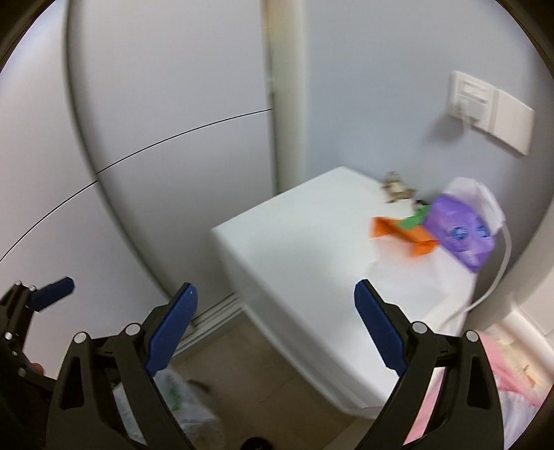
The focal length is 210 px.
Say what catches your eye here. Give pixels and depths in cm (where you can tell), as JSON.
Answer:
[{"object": "white nightstand", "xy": [312, 263], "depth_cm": 27.6}, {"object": "purple pack", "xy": [457, 232], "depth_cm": 24.1}, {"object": "orange wrapper", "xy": [403, 235], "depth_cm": 27.9}, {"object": "cloth", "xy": [512, 381]}, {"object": "wall socket", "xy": [485, 104]}]

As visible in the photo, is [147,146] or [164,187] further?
[164,187]

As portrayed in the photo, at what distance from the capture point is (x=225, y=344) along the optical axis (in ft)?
2.303

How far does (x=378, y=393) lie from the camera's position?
0.147m

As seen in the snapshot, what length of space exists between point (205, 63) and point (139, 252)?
41.2 centimetres

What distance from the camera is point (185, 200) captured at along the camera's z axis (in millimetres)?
432

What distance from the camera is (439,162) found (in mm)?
301

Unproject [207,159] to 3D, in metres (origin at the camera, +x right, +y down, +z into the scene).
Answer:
(-0.143, -0.150, 0.425)

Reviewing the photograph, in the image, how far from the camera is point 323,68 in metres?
0.377

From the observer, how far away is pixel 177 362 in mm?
612

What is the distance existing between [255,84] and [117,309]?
599 mm

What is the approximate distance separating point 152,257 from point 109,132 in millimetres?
283

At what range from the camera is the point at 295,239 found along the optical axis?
0.311 m

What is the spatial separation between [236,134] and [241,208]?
0.636ft

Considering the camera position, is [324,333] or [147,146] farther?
[147,146]

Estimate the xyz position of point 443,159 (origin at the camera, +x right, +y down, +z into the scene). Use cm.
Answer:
(31.4, -13.1, 29.1)

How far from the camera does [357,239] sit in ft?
0.998

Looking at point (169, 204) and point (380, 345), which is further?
point (169, 204)
